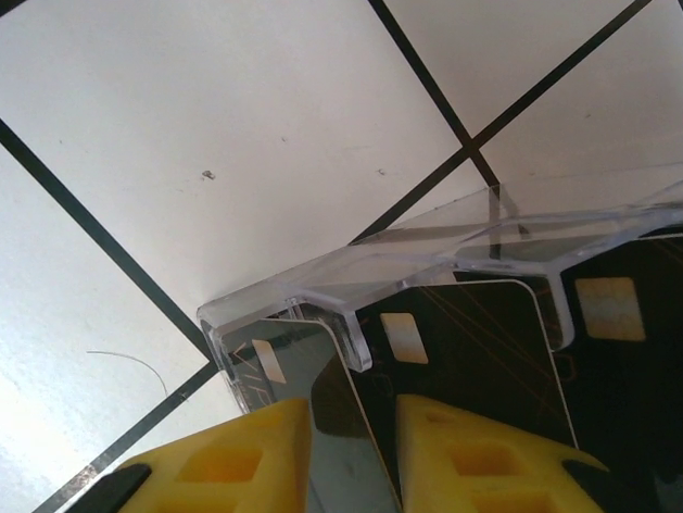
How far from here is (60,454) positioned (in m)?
0.113

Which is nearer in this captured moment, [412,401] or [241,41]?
[412,401]

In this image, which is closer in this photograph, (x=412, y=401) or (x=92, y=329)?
(x=412, y=401)

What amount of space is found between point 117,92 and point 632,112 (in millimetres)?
167

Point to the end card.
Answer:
(321,370)

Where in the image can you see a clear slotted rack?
[354, 272]

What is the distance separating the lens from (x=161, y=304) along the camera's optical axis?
116 mm

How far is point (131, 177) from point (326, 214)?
2.07 inches

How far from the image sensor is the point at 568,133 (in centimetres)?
14.5

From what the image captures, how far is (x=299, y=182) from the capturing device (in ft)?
0.402

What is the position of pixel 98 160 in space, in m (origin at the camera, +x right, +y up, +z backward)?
(-0.062, 0.024, -0.109)

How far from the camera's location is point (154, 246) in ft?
0.374

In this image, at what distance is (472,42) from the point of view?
5.23 inches

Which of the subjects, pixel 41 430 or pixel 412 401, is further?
pixel 41 430

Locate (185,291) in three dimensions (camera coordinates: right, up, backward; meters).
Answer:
(-0.043, -0.010, -0.117)

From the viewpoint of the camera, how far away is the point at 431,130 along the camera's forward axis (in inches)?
5.20

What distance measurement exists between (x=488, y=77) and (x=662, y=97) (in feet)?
0.240

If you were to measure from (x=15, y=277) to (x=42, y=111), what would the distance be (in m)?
0.042

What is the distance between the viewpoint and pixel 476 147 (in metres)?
0.136
